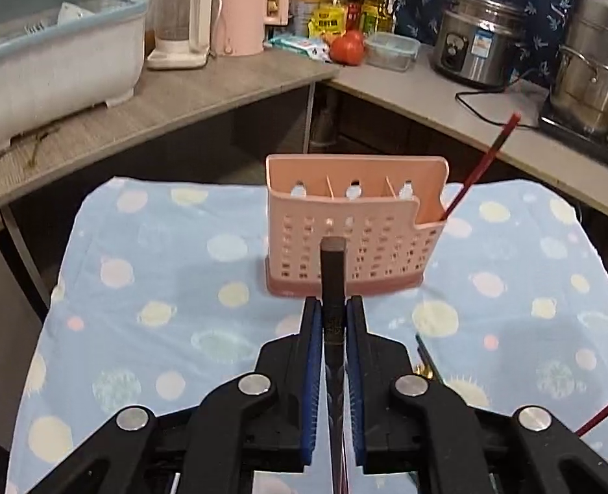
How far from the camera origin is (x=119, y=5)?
0.622 meters

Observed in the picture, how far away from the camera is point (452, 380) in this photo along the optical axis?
1.226 feet

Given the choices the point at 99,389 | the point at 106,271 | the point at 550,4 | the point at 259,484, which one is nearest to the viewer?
the point at 259,484

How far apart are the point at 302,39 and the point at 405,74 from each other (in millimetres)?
310

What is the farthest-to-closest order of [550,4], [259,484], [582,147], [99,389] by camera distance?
[550,4]
[582,147]
[99,389]
[259,484]

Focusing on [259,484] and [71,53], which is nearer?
[259,484]

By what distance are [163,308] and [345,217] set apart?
221 mm

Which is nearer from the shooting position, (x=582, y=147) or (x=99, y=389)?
(x=99, y=389)

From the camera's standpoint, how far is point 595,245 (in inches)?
29.79

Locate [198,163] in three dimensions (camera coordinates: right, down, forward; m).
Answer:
(-0.315, -0.241, 1.142)

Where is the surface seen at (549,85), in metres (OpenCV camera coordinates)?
(0.824, -0.529, 1.080)

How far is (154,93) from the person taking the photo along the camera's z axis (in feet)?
2.295

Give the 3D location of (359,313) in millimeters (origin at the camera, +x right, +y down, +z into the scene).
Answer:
(15, 19, 112)

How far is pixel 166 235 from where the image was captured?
483 millimetres

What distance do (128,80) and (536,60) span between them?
1213mm

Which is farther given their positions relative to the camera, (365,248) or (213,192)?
(213,192)

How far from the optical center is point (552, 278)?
0.464 meters

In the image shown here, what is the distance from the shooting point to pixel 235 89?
2.426 ft

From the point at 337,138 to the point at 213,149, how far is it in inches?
15.23

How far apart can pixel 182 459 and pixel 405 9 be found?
5.174 ft

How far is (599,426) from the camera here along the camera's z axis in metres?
0.310

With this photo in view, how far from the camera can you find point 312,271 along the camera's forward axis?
420 mm

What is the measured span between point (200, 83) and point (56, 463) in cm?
71.2
